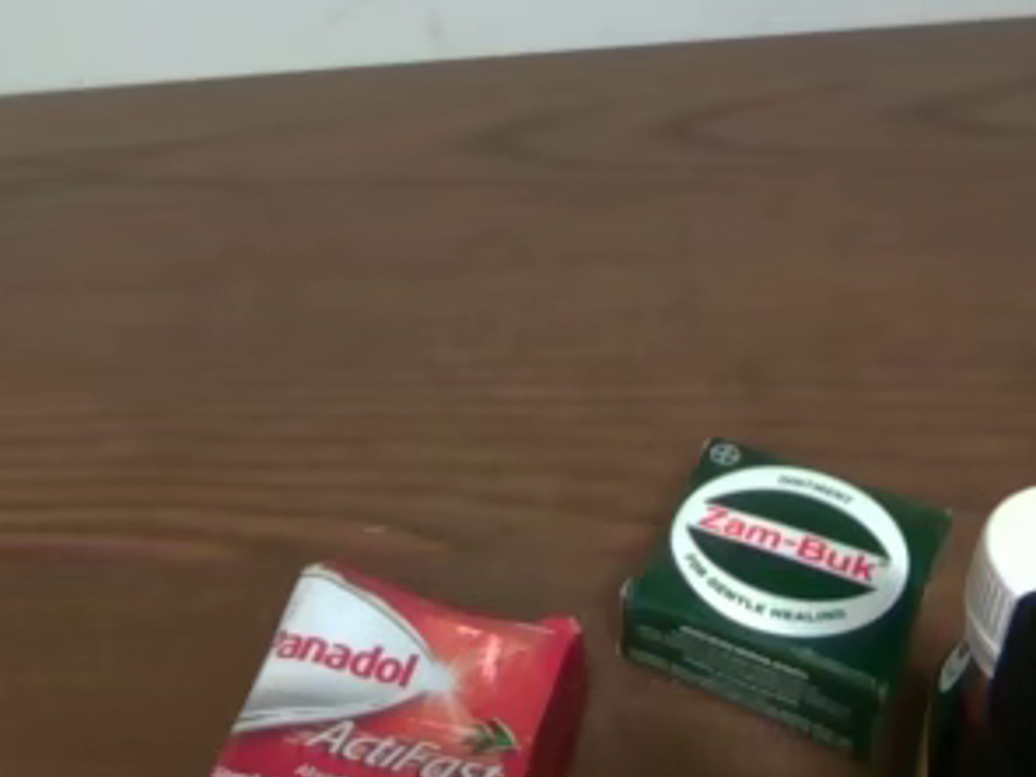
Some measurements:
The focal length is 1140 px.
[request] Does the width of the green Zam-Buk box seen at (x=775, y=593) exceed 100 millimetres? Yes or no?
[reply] no
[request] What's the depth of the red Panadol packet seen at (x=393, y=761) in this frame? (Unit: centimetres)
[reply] 22.9 centimetres
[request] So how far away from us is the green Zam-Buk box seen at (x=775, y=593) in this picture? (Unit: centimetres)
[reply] 26.7 centimetres
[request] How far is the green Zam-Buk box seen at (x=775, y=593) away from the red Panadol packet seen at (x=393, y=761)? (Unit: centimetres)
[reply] 9.9 centimetres
